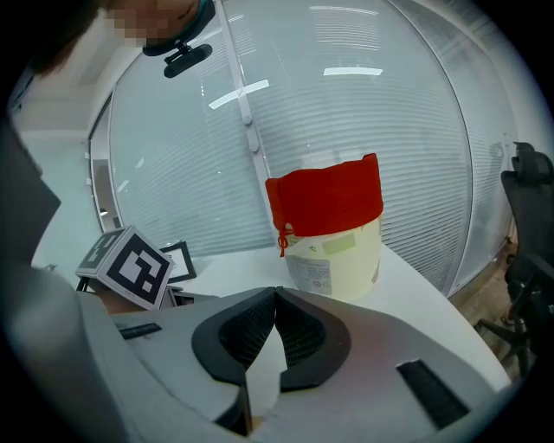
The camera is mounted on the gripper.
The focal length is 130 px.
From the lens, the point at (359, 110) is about 322 mm away.
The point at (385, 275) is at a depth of 183 mm.
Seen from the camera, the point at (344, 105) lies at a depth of 325 mm.
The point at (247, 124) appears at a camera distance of 359 mm.
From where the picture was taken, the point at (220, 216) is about 485 mm away.
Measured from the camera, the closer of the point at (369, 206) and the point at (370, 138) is the point at (369, 206).
